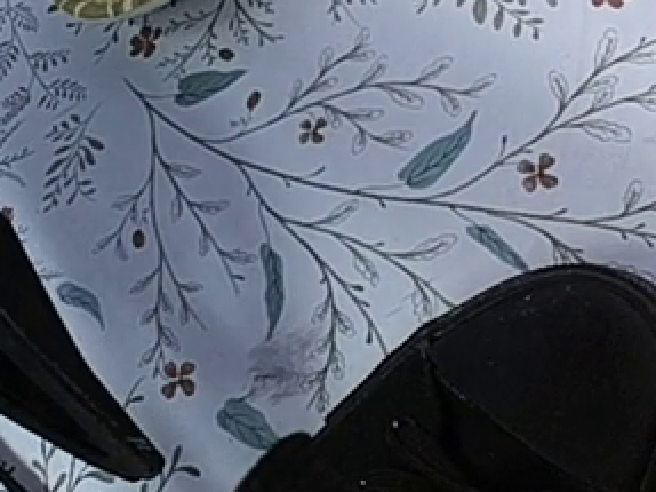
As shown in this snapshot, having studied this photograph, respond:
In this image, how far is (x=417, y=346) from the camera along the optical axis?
0.21 meters

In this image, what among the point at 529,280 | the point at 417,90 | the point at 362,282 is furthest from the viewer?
the point at 417,90

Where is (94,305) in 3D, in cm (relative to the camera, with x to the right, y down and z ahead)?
(-9.0, 2.4, 29.3)

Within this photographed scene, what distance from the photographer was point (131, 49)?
34.6 centimetres

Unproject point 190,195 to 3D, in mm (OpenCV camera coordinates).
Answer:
(-53, -19, 298)

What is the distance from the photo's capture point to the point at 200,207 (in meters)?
0.29

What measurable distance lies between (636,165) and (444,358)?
0.10 m

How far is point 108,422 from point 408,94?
0.525 feet

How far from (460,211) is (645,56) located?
8.6 centimetres

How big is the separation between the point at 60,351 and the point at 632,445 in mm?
137

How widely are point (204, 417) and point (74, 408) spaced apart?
0.247 ft

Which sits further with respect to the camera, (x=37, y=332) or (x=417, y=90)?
(x=417, y=90)

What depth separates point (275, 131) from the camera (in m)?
0.29

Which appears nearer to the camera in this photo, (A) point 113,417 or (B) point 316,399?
(A) point 113,417

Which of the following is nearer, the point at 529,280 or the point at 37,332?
the point at 37,332

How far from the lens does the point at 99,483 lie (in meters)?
0.26

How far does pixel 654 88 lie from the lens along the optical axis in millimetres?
244

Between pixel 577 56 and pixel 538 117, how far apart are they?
0.03 m

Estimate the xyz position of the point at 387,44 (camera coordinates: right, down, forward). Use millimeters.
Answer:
(23, -77, 293)

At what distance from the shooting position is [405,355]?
209mm

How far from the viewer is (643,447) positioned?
16.8 cm

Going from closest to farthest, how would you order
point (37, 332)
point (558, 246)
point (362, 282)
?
point (37, 332) → point (558, 246) → point (362, 282)

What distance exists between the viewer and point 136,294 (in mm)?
288
